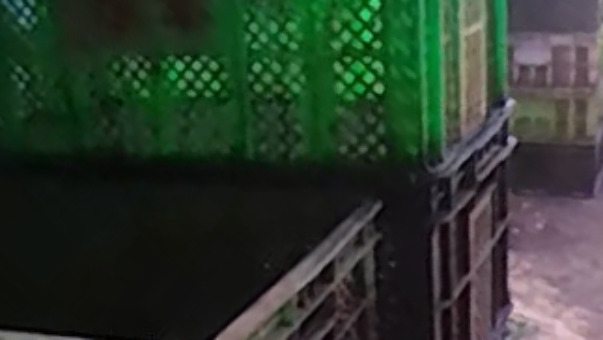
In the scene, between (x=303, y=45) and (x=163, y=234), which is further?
(x=163, y=234)

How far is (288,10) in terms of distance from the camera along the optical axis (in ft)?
3.699

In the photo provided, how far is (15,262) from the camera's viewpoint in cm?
121.2

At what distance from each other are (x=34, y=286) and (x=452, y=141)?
491mm

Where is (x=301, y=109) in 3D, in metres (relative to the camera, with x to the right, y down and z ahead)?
(0.000, -0.065, 1.148)

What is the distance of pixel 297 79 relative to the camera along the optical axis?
1140mm

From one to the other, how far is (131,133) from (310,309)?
451mm

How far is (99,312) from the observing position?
1.230 m

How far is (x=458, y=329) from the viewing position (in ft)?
3.947

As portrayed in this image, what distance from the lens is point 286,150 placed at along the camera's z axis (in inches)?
45.52

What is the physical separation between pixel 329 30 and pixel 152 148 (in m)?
0.258

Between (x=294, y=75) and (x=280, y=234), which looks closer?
(x=294, y=75)

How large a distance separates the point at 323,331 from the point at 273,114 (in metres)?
0.296

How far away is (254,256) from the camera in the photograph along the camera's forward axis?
128.7 cm

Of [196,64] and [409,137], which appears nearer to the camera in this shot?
[409,137]

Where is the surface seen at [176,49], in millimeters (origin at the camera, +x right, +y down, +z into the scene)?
(-140, -135, 1206)

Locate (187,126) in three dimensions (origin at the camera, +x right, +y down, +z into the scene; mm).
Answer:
(-129, -50, 1217)

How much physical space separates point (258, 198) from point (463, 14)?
12.57 inches

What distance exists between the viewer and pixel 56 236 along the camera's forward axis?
122.4 cm

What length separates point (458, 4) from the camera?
3.925 feet

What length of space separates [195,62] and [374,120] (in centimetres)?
22.5
